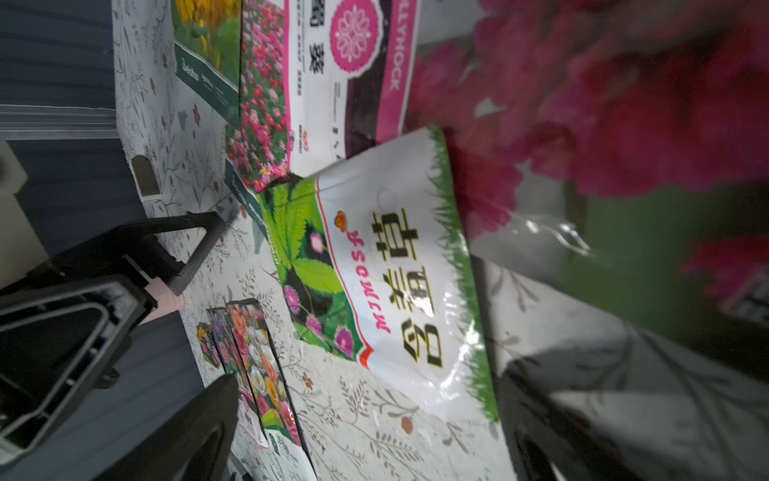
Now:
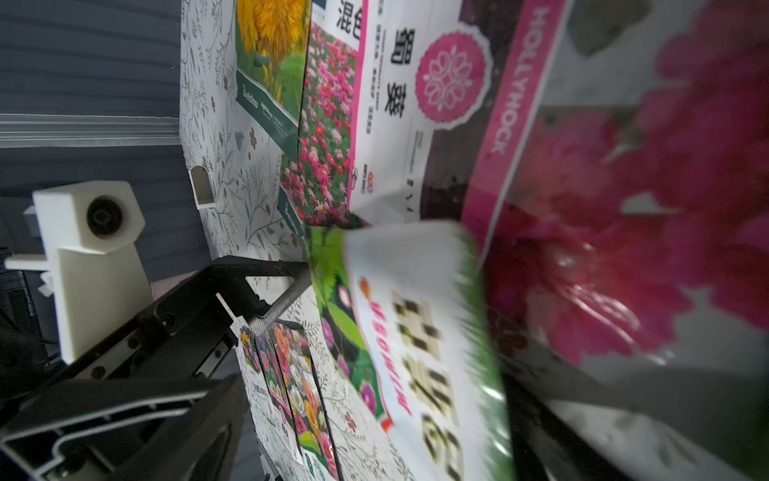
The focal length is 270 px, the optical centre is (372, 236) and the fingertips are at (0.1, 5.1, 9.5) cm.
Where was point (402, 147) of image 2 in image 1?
[326, 100]
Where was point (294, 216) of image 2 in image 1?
[241, 185]
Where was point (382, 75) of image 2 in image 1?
[305, 39]
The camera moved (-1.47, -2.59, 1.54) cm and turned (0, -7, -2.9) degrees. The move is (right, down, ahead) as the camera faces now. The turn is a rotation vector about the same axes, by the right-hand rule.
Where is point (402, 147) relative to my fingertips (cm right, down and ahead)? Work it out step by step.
In image 1: (326, 100)
Lens distortion: small, but non-square pixels can throw off triangulation
Depth ≈ 10.7 cm
Right of the camera ≈ 1.2 cm
Down from the camera ≈ -3.3 cm
Offset = (right, down, depth) − fingertips = (1.2, -3.3, 10.7) − (0.1, 5.1, 9.5) = (1.1, -8.4, 1.2) cm
If I closed now, would that point be between the fingertips? no
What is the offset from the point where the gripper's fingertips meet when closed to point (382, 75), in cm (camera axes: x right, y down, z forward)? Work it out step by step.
In image 1: (305, 39)
Lens distortion: small, but non-square pixels can throw off triangulation
Depth ≈ 10.7 cm
Right of the camera ≈ 0.4 cm
Down from the camera ≈ -5.9 cm
Offset = (right, down, depth) − fingertips = (0.4, -5.9, 10.7) − (0.1, 5.1, 9.5) = (0.3, -11.0, 1.2) cm
If I closed now, would that point be between the fingertips? no
